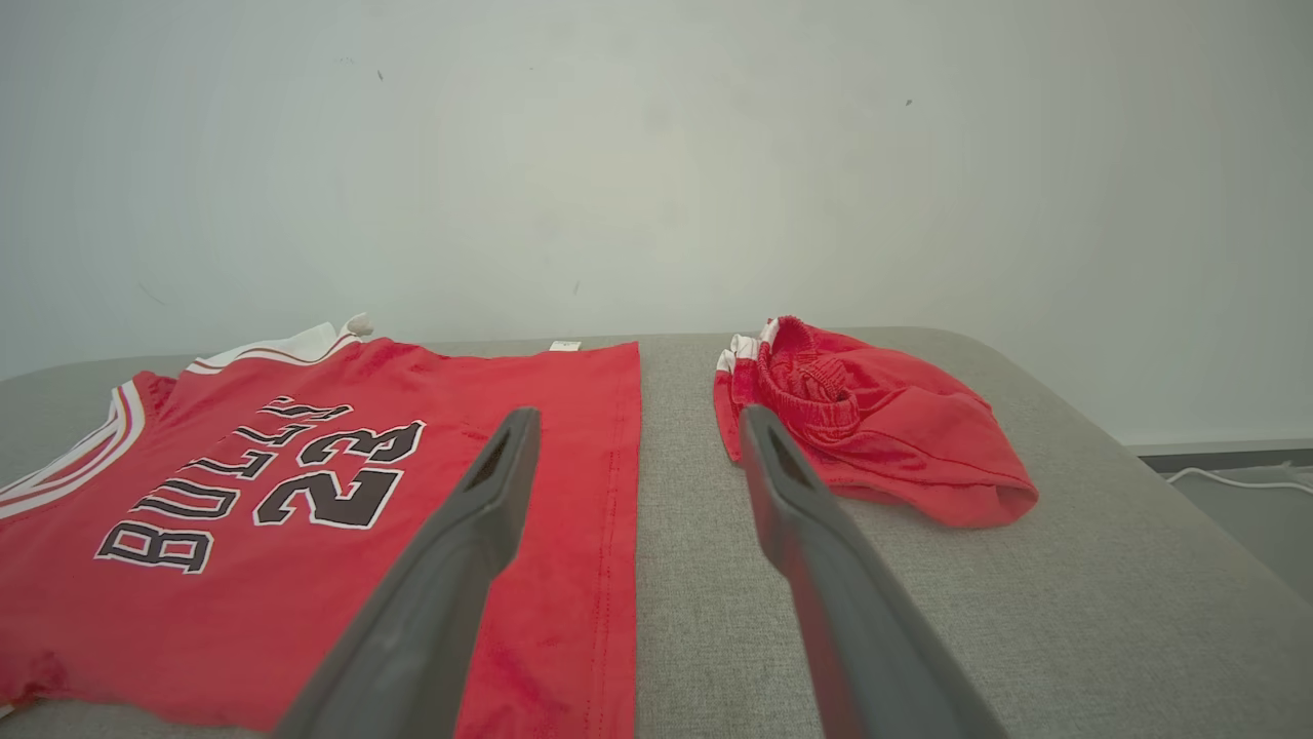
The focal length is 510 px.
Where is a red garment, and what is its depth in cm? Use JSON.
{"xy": [896, 429], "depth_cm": 27.2}
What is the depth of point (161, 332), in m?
0.652
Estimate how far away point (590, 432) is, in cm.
32.9
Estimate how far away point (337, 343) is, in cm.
43.5
